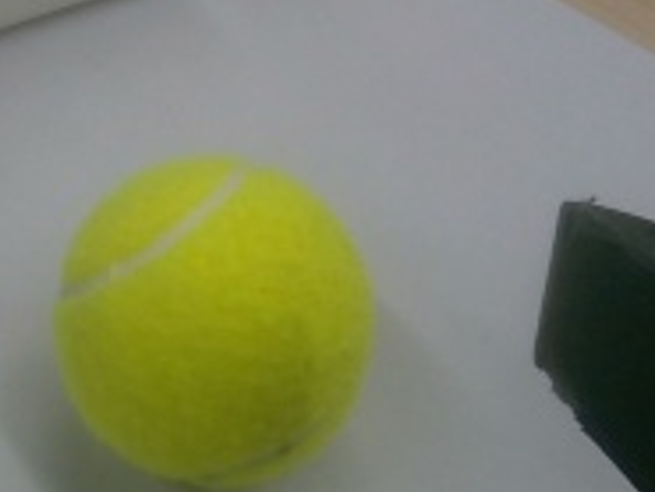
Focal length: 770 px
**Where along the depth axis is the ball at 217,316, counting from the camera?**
13.4 centimetres

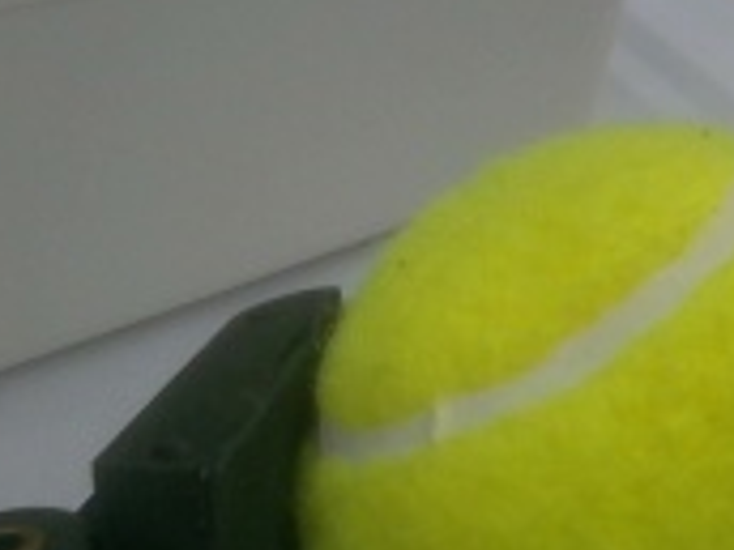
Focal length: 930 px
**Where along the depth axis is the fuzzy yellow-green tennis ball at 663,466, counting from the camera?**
5.3 centimetres

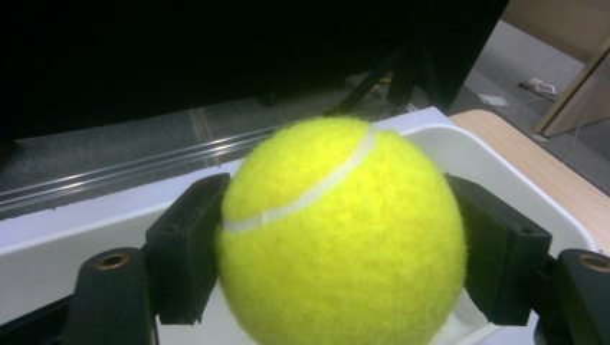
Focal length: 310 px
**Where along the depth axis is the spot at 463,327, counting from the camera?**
19.7 centimetres

